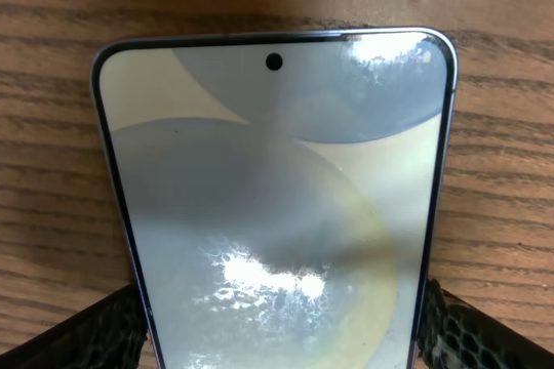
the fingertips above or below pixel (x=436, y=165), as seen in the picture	Below
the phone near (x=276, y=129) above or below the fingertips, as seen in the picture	Above
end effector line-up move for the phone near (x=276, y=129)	Left by 0.2 cm and up by 5.0 cm
